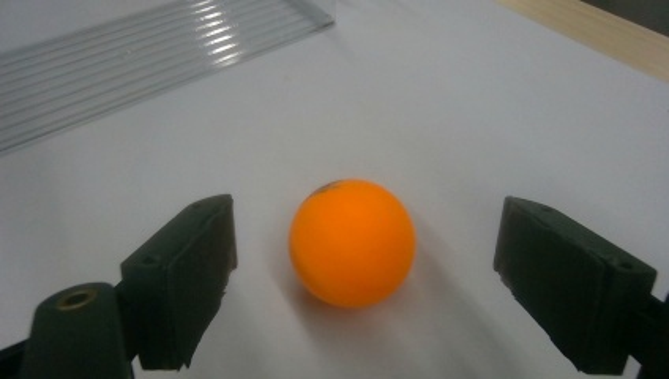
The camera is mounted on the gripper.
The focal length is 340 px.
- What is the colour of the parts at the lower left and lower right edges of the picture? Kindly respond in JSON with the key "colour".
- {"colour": "black"}
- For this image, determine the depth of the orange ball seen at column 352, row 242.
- Around 9.8cm.
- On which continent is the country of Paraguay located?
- Paraguay is located in South America.
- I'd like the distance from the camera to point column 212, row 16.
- About 23.4cm.
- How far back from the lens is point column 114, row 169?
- The depth is 16.0cm.
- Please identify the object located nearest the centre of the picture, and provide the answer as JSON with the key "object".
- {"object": "ball"}
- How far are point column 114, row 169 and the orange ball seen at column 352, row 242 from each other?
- Approximately 12.7cm.
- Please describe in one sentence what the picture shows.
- The picture shows an orange ball on a pale surface between two dark gripper fingers, with a clear, ridged item behind it to the left.
